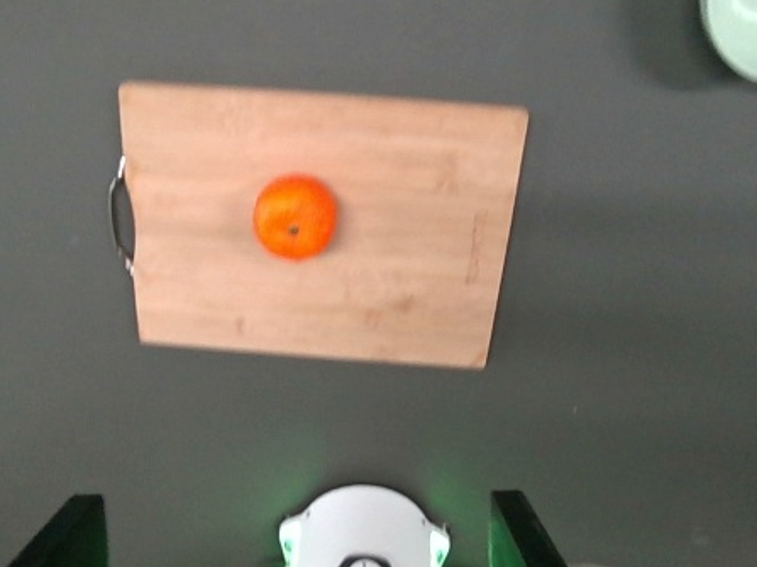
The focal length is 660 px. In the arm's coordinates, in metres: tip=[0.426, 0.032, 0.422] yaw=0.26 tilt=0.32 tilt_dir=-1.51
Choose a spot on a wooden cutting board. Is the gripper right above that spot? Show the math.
Wooden cutting board: pixel (422, 173)
Spot straight below the gripper: (361, 166)
Offset right in the image: about 0.050 m
Offset up in the image: about -0.006 m
Image right, in the arm's axes = (cos(yaw), sin(yaw)) = (cos(0.26), sin(0.26)) = (0.966, 0.257)
Image up, in the arm's axes = (-sin(yaw), cos(yaw)) = (-0.257, 0.966)
Move = offset right * image right + offset up * image up = 0.050 * (0.966, 0.257) + (-0.006) * (-0.257, 0.966) = (0.050, 0.007) m
New position = tip + move = (0.426, 0.032) + (0.050, 0.007) = (0.476, 0.039) m
Length of the move = sqrt(0.050^2 + 0.007^2) = 0.050 m
Lined up (within 0.02 m)? 0.050 >= 0.02, so no
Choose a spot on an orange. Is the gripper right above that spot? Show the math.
Orange: pixel (297, 203)
Spot straight below the gripper: (361, 166)
Offset right in the image: about -0.048 m
Offset up in the image: about -0.018 m
Image right, in the arm's axes = (cos(yaw), sin(yaw)) = (cos(0.26), sin(0.26)) = (0.966, 0.257)
Image up, in the arm's axes = (-sin(yaw), cos(yaw)) = (-0.257, 0.966)
Move = offset right * image right + offset up * image up = -0.048 * (0.966, 0.257) + (-0.018) * (-0.257, 0.966) = (-0.042, -0.030) m
New position = tip + move = (0.426, 0.032) + (-0.042, -0.030) = (0.384, 0.002) m
Length of the move = sqrt((-0.042)^2 + (-0.030)^2) = 0.052 m
Lined up (within 0.02 m)? 0.052 >= 0.02, so no
